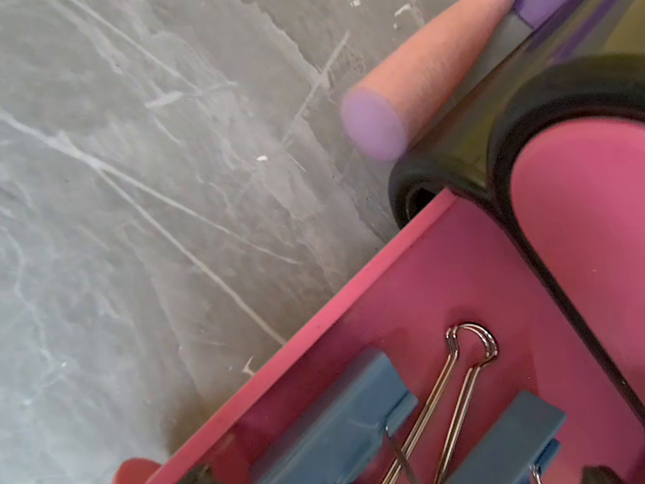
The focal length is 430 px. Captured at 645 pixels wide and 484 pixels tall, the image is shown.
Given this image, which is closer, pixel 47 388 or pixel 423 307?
pixel 47 388

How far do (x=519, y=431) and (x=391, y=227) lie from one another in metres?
0.085

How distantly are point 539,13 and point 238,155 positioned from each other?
0.498ft

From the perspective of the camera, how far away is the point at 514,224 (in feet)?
0.333

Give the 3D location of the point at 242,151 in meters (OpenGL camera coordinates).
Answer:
(-0.026, 0.029, -0.155)

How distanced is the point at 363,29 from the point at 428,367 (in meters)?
0.125

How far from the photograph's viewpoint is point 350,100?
0.452ft

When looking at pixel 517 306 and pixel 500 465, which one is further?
pixel 517 306

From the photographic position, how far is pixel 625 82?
0.063m

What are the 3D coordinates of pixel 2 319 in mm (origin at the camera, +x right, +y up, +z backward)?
(-85, -20, -134)

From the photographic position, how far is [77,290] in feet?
0.457

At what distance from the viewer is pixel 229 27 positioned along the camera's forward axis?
0.157 m

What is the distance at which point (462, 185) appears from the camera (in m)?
0.115

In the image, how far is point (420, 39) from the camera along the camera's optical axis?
147mm

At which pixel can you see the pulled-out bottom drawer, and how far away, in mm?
[313, 335], 115 mm

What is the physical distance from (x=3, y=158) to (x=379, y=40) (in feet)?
0.423

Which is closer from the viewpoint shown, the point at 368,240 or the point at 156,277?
the point at 156,277

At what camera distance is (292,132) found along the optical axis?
0.527ft
